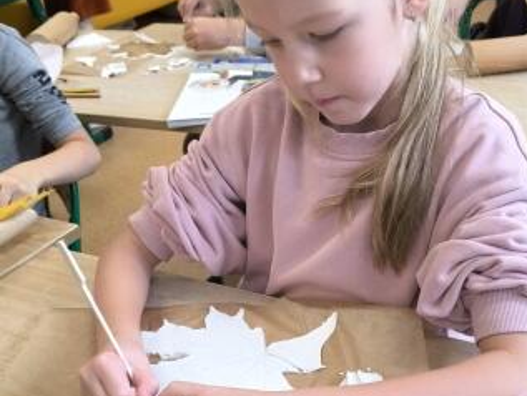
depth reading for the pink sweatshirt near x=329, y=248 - 38 in.
